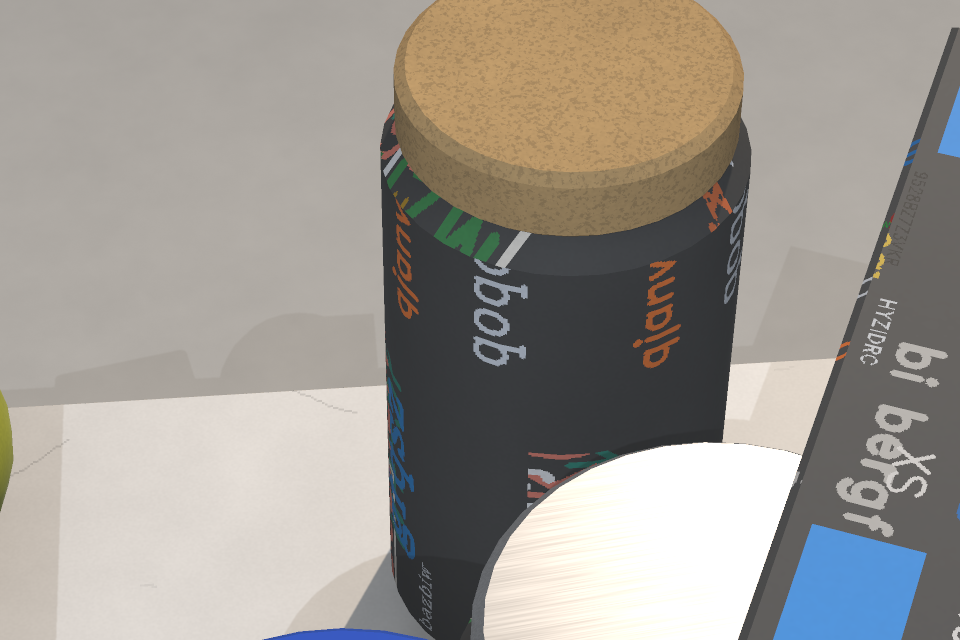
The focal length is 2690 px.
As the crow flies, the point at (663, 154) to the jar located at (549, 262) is 3 centimeters.
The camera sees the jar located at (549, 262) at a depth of 47 centimeters.
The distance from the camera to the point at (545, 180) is 46 centimeters.
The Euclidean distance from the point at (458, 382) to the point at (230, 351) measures 129 centimeters.
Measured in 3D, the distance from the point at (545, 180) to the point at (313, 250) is 140 centimeters.
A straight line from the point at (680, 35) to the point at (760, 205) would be 141 centimeters long.
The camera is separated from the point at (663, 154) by 46 centimeters.
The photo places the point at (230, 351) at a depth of 178 centimeters.
